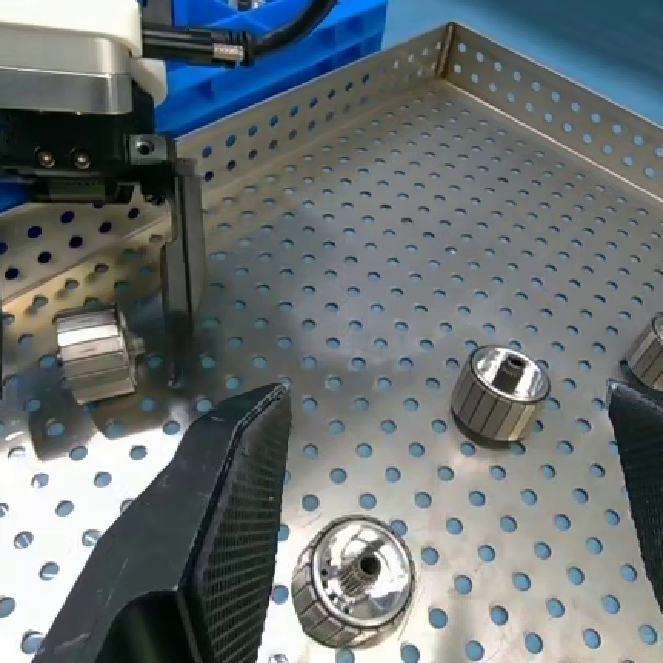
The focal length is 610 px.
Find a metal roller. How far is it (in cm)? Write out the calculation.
Pixel: (500, 389)
Edge pixels: (481, 437), (517, 353)
Span in the image = sqrt((517 - 481)^2 + (437 - 353)^2) = 91 px
True span: about 3.7 cm
Depth = focal length * true span / span in the image = 610 * 3.7 / 91 = 24.8 cm
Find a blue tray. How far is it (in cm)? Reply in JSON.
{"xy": [203, 94], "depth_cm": 29.4}
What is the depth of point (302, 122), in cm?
34.4
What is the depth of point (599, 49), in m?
0.481
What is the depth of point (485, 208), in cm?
33.8
